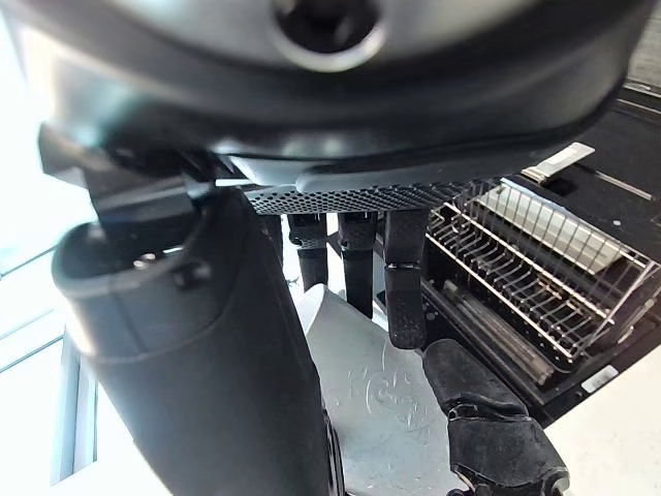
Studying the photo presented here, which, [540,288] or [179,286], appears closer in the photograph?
[179,286]

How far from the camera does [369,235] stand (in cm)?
16.3

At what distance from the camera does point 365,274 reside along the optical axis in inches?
6.80

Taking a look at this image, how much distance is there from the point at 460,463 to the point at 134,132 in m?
0.120

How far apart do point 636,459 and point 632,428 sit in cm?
3.8

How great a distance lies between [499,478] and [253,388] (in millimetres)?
85

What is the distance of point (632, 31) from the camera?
0.043 meters

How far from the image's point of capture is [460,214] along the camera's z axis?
72.8 centimetres

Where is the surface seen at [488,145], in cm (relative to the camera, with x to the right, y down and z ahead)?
(2.7, -1.9, 5.3)

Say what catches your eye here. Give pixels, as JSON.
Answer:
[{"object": "pulled-out rack", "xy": [537, 259]}]

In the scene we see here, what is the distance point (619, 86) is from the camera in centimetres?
5.3

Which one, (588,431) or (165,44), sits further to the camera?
(588,431)

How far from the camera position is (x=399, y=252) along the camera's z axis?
14.5cm

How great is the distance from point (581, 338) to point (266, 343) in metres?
0.622

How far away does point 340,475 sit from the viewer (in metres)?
0.097

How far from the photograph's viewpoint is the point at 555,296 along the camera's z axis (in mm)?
560

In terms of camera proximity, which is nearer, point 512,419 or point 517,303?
point 512,419

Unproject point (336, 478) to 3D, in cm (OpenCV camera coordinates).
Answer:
(0.2, 6.6, 9.4)
